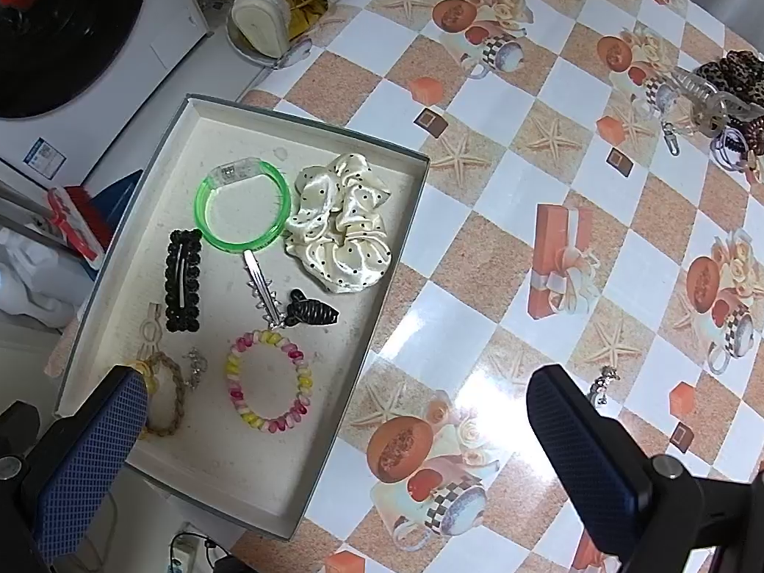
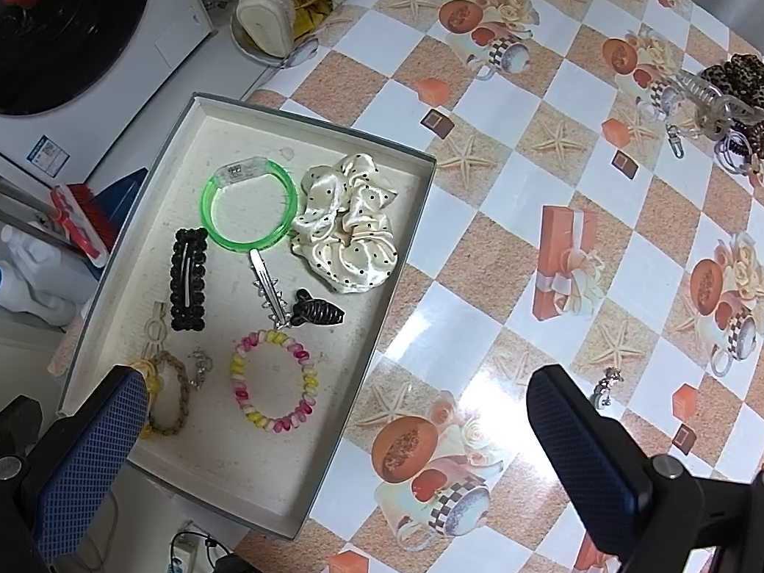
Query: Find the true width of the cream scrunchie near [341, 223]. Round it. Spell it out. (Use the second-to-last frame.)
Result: seven centimetres
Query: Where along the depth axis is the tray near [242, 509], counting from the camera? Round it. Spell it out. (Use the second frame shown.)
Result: twenty-eight centimetres
